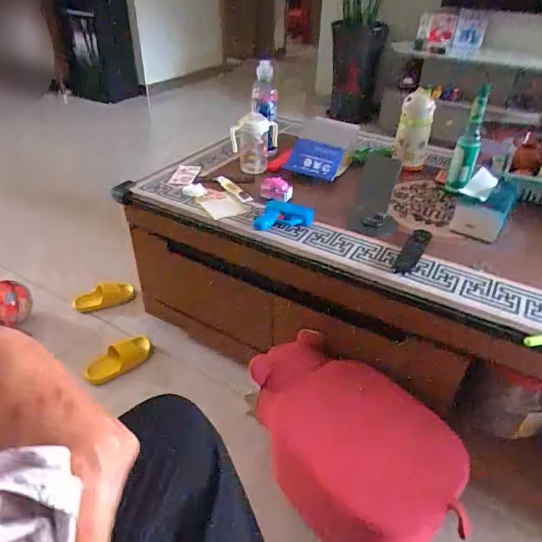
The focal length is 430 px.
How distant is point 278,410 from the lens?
81.2 cm

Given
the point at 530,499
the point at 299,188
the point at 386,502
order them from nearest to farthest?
the point at 386,502, the point at 530,499, the point at 299,188

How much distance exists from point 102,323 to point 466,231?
3.152 ft

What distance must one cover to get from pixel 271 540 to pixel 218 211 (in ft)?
2.145

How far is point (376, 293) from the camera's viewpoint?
0.766 meters

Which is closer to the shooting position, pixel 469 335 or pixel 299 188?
pixel 469 335

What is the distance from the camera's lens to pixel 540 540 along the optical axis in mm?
796

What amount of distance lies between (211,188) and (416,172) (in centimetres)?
51.8

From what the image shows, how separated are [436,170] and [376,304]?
505 millimetres

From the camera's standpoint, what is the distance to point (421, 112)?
106.8 centimetres

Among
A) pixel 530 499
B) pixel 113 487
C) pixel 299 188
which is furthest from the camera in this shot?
pixel 299 188

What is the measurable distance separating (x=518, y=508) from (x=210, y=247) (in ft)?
2.537

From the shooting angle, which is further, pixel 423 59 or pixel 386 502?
pixel 423 59

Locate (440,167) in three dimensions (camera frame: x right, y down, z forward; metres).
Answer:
(0.431, -0.265, 1.093)

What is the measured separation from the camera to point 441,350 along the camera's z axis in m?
0.746

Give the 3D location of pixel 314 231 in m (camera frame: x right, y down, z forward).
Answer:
(0.086, -0.077, 0.843)

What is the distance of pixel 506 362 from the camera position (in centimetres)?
72.1

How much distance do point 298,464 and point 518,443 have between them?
41.2 centimetres

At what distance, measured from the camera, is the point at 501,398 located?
30.29 inches

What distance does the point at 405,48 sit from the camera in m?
2.355

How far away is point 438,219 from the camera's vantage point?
938 mm

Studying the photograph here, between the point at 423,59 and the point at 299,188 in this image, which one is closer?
the point at 299,188

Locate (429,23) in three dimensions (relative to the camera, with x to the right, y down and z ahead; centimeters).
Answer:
(91.5, -142.8, 247.5)
